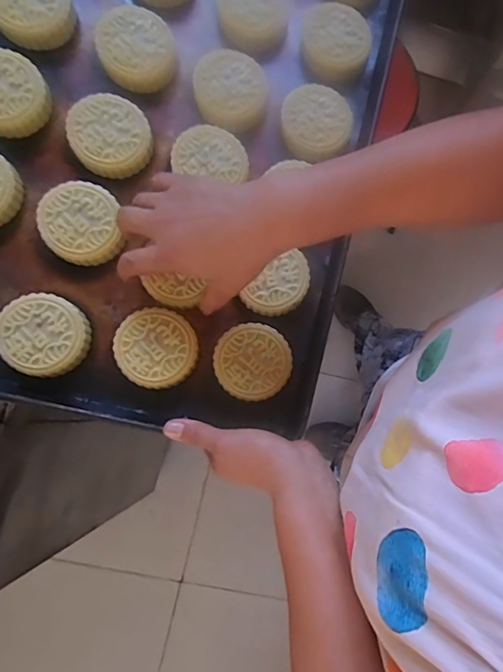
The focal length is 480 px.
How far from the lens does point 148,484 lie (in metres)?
1.045

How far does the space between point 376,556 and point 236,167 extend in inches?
14.65

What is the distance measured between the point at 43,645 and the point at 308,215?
1.527 meters

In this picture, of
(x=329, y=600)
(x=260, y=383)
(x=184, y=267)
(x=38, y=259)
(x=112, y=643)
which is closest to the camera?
(x=329, y=600)

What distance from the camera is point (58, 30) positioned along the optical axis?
1.669 ft

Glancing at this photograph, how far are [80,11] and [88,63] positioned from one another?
1.96 inches

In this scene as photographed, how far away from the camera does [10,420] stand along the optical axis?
49.3 centimetres

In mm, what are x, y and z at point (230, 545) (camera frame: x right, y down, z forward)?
(-31, 554, 1236)

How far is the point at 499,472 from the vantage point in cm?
20.8

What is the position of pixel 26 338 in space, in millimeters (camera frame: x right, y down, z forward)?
(-181, 8, 457)

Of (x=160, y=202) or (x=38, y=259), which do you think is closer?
(x=160, y=202)

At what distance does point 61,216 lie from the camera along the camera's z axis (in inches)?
18.67

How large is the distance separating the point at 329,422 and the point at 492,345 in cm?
101.2

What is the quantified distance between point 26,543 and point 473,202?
22.30 inches

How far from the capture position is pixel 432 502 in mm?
225

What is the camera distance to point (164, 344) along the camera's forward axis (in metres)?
0.453

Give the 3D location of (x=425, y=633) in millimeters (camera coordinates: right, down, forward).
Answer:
(81, 135, 195)

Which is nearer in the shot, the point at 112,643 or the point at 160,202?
the point at 160,202

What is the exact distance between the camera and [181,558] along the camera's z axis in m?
1.241

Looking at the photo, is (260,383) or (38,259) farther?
(38,259)

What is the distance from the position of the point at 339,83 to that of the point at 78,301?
34.2 cm

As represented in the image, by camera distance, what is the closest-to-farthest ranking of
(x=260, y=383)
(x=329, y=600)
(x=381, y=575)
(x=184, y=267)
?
(x=381, y=575) < (x=329, y=600) < (x=184, y=267) < (x=260, y=383)

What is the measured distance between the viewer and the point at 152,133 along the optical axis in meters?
0.502
